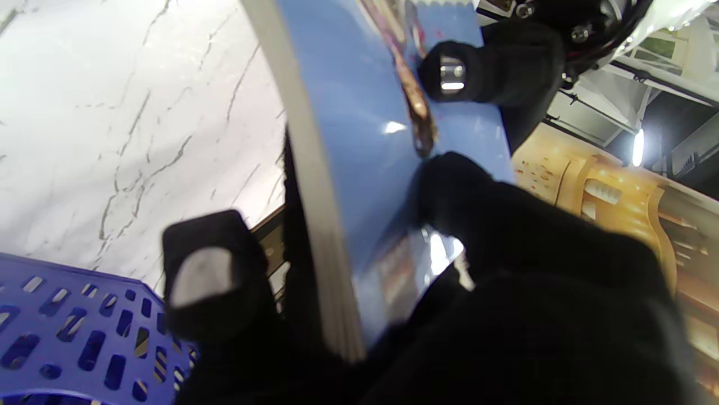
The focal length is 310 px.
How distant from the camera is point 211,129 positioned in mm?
286

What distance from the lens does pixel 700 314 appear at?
0.474m

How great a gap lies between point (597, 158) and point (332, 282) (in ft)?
3.182

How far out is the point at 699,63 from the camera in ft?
3.427

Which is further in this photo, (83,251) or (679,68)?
(679,68)

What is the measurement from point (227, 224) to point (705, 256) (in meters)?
0.838

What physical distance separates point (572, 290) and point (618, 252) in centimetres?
1.6

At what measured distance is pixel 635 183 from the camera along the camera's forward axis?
0.718 meters

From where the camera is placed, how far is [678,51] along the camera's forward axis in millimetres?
1111

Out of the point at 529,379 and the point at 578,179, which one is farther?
the point at 578,179

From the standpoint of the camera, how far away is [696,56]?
1.088 meters

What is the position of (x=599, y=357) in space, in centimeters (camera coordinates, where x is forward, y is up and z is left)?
(4.7, -2.4, -3.8)

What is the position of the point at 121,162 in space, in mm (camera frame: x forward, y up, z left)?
(236, 31, 181)

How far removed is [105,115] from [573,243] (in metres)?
0.271

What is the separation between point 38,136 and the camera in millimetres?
185

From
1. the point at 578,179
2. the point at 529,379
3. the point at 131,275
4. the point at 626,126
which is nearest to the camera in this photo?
the point at 529,379

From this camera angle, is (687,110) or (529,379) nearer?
(529,379)

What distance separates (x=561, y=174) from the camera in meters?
0.755

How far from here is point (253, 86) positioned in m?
0.298

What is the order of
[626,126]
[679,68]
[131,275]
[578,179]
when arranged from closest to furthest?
[131,275] → [578,179] → [679,68] → [626,126]

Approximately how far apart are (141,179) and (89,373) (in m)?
0.149

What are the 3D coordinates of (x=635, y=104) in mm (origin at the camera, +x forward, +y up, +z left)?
(2065, 675, -1926)

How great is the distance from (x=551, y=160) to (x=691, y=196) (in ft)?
0.956
